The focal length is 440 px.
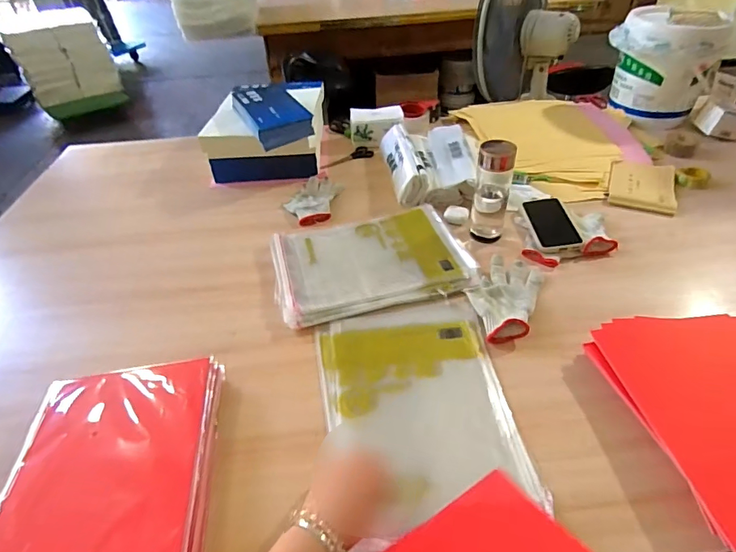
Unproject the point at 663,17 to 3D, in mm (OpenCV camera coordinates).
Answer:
(774, -676, 1156)

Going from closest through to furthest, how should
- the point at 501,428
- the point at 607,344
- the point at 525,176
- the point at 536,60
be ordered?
the point at 501,428, the point at 607,344, the point at 525,176, the point at 536,60

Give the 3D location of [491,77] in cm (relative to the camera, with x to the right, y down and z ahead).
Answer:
(42.9, -68.6, 152.9)

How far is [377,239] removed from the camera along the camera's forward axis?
0.865 m

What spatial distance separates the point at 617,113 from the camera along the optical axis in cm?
125.1

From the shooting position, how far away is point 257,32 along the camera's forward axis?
2335mm

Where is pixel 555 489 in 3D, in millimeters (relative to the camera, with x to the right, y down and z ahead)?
(215, 246, 507)

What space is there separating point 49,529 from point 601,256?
0.899 metres

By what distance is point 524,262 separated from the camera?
791 millimetres

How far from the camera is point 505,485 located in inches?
19.71

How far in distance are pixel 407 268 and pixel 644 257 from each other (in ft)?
1.440

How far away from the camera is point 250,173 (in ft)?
3.510

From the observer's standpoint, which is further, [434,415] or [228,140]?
[228,140]

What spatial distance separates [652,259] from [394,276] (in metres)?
0.476

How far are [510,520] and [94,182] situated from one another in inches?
43.20

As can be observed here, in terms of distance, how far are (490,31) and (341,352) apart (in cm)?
128.4

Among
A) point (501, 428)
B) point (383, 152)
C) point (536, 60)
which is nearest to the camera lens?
point (501, 428)

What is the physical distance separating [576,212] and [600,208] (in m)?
0.060

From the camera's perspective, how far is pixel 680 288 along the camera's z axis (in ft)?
2.498

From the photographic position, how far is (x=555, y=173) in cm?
104.1

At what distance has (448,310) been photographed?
0.714 meters

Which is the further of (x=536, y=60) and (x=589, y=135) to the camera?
(x=536, y=60)

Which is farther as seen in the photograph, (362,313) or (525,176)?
(525,176)
